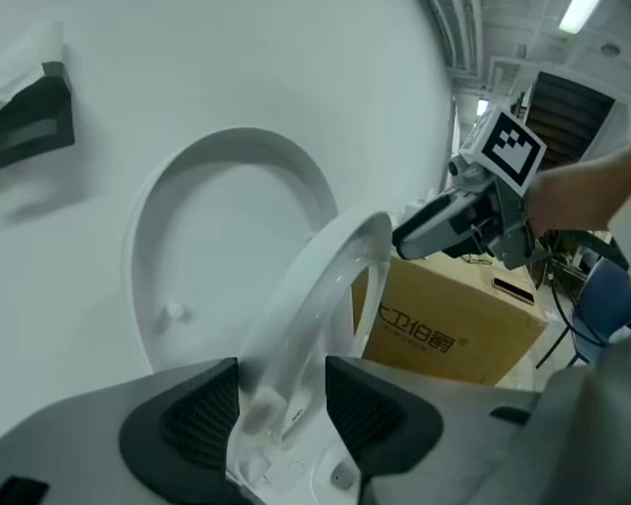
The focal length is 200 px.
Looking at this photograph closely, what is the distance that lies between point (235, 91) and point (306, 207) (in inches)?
11.73

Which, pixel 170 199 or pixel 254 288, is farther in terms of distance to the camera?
pixel 254 288

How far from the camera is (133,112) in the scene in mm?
206

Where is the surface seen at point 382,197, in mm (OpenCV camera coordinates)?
(394, -322, 1141)

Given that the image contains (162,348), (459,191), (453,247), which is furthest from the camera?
(453,247)

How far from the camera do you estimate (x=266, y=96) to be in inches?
15.44

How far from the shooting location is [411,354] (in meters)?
0.76

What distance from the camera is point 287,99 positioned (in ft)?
1.44

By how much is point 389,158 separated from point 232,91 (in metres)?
0.95

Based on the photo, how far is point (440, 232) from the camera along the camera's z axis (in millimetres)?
191

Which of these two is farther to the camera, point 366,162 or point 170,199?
point 366,162

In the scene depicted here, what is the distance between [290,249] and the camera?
0.32 meters

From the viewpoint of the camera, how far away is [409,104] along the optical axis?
43.82 inches

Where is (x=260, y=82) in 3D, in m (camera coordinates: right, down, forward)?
(-0.111, -0.390, 0.365)

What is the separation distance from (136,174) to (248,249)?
249mm

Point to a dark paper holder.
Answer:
(13, 116)

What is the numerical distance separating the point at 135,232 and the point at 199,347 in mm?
159

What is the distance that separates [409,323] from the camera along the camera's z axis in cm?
72.9
